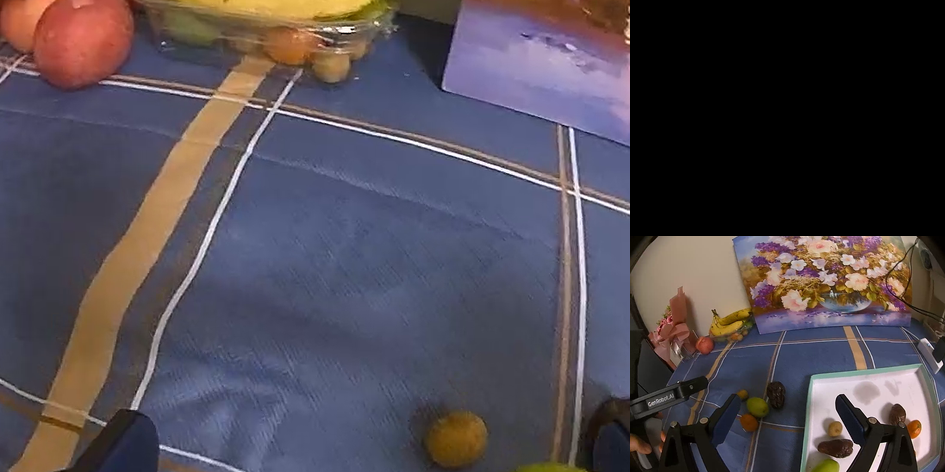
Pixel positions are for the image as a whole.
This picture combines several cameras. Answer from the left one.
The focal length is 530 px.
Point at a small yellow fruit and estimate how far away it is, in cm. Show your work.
Pixel: (456, 437)
Endpoints: (422, 440), (487, 440)
Size in pixels = 487 − 422 = 65 px
Real size ≈ 2.7 cm
Distance from the camera = focal length × real size ÷ size in pixels = 530 × 2.7 ÷ 65 = 22.0 cm
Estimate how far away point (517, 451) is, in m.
0.224
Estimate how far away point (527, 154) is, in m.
0.333
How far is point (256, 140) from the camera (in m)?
0.308
